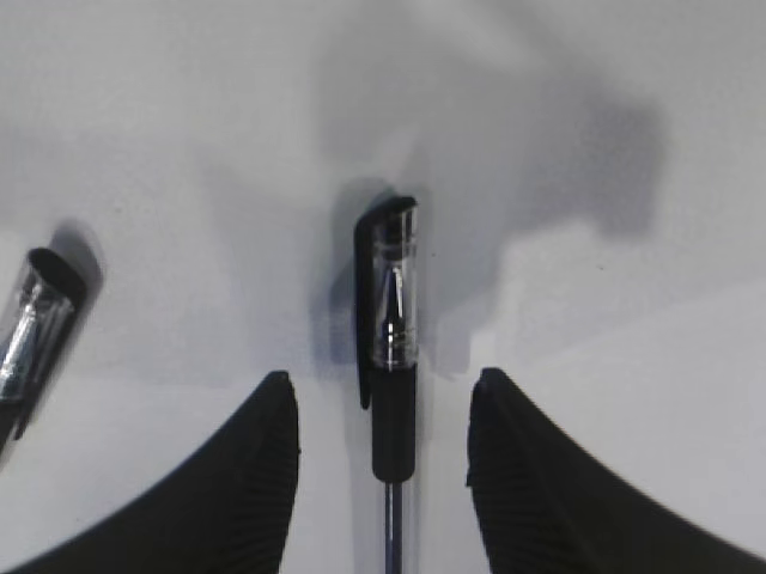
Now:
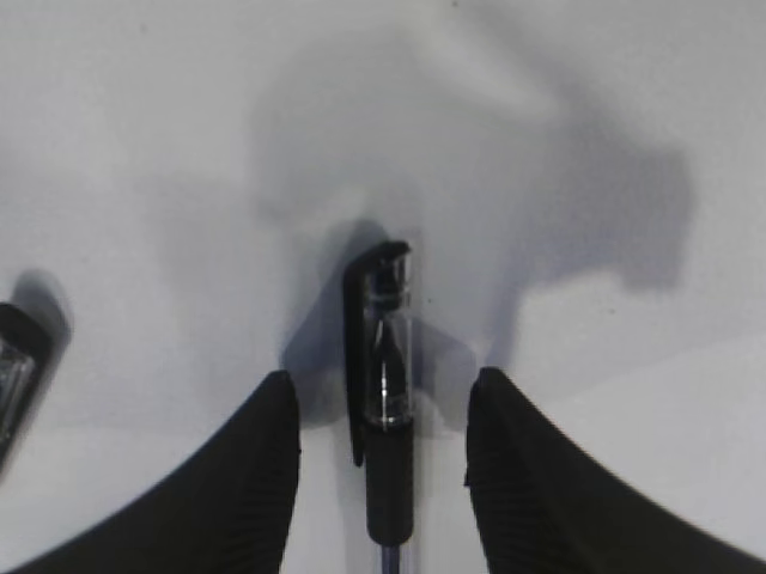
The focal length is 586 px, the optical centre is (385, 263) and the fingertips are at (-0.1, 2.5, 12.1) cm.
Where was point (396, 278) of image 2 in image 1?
[404, 229]
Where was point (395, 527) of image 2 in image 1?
[398, 466]
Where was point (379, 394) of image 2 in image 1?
[386, 339]
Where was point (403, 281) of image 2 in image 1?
[410, 233]
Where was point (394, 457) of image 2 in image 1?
[398, 399]
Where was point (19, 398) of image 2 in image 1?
[55, 340]
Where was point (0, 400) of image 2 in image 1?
[38, 340]
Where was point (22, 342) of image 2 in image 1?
[60, 286]
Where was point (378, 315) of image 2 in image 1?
[386, 264]
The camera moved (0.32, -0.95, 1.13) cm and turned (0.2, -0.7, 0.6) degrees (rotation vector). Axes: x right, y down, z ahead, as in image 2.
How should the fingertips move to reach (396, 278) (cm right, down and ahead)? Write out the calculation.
Same point in image 1: (404, 229)
Lens distortion: small
With the camera's turn undone = (404, 229) rotated by (-0.2, 0.7, -0.6) degrees = (411, 231)
Parallax in y = 231 - 278 = -47 px
Pixels from centre = 231 - 263 = -32 px
Depth = (focal length * move down - pixels from centre * move ahead) / parallax = (586 * (-0.95) - (-32) * 1.13) / (-47) = (-556.7 - (-36.16)) / (-47) = -520.54 / (-47) = 11.1 cm
Right of the camera = (x - centre x) * depth / focal length = (396 - 385) * 11.1 / 586 = 0.2 cm
Down from the camera = (y - centre y) * depth / focal length = (278 - 263) * 11.1 / 586 = 0.3 cm
From the fingertips = (right, down, depth) - fingertips = (0.2, 0.3, 11.1) - (-0.1, 2.5, 12.1) = (0.3, -2.2, -1.0) cm
Between the fingers? no
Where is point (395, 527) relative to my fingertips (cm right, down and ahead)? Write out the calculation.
Same point in image 1: (398, 466)
Lens distortion: small
With the camera's turn undone = (398, 466) rotated by (-0.2, 0.7, -0.6) degrees = (407, 468)
Parallax in y = 468 - 527 = -59 px
Pixels from centre = 468 - 263 = 205 px
Depth = (focal length * move down - pixels from centre * move ahead) / parallax = (586 * (-0.95) - 205 * 1.13) / (-59) = (-556.7 - 231.65) / (-59) = -788.35 / (-59) = 13.4 cm
Right of the camera = (x - centre x) * depth / focal length = (395 - 385) * 13.4 / 586 = 0.2 cm
Down from the camera = (y - centre y) * depth / focal length = (527 - 263) * 13.4 / 586 = 6.0 cm
From the fingertips = (right, down, depth) - fingertips = (0.2, 6.0, 13.4) - (-0.1, 2.5, 12.1) = (0.3, 3.5, 1.3) cm
Between the fingers? no
